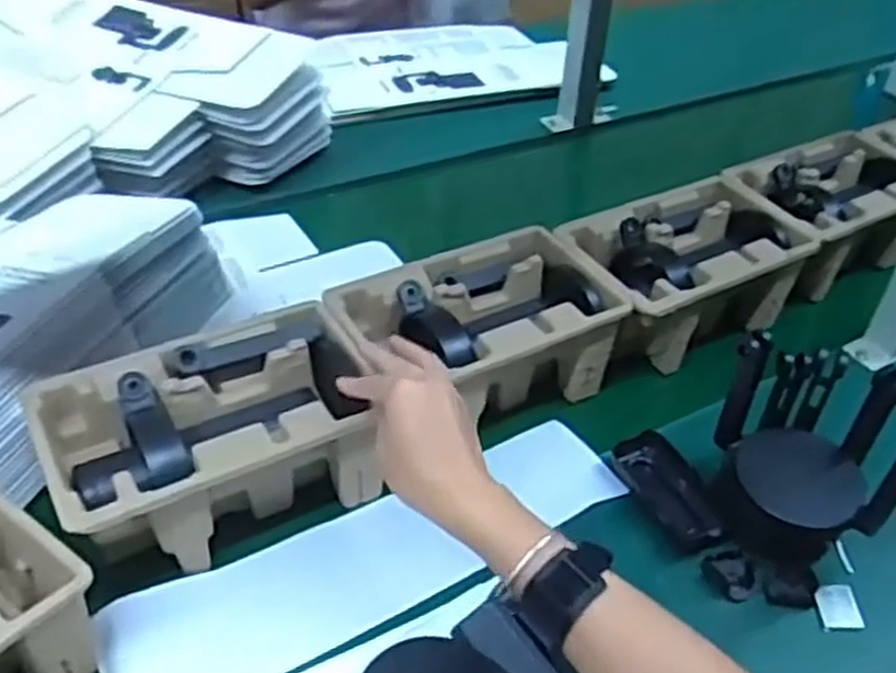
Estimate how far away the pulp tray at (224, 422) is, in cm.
61.9
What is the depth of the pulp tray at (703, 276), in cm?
81.2
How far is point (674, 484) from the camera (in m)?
0.658
